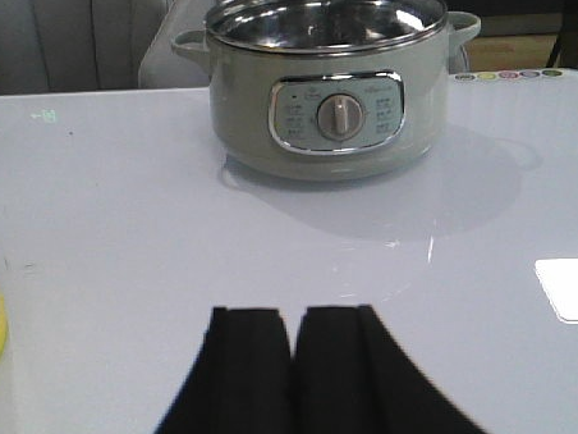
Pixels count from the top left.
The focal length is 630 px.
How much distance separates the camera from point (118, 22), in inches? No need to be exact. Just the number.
57

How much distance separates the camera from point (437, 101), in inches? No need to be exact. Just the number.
24

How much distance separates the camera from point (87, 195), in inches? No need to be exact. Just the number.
25

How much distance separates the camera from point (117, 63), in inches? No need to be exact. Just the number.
59

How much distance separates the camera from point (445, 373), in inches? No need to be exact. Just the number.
16

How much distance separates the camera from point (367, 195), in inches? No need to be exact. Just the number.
24

